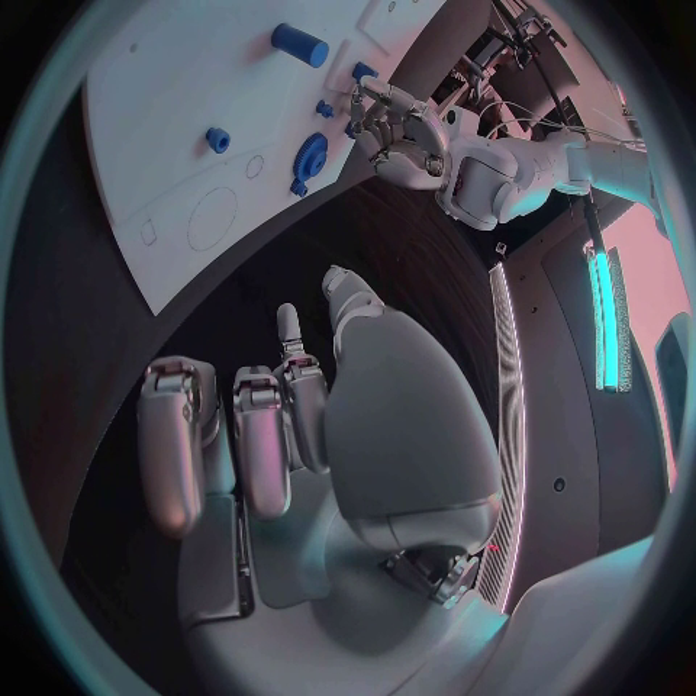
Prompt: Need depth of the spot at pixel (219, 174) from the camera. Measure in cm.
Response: roughly 13 cm

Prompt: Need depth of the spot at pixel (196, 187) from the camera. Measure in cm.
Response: roughly 12 cm

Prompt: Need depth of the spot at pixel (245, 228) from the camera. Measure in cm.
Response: roughly 23 cm

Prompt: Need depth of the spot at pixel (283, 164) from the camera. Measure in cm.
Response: roughly 20 cm

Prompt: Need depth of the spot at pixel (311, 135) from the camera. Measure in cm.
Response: roughly 20 cm

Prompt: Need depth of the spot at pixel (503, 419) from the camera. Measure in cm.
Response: roughly 121 cm

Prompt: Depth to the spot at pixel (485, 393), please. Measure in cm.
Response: roughly 126 cm

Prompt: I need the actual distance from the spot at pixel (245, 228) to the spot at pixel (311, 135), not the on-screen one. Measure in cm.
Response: roughly 13 cm

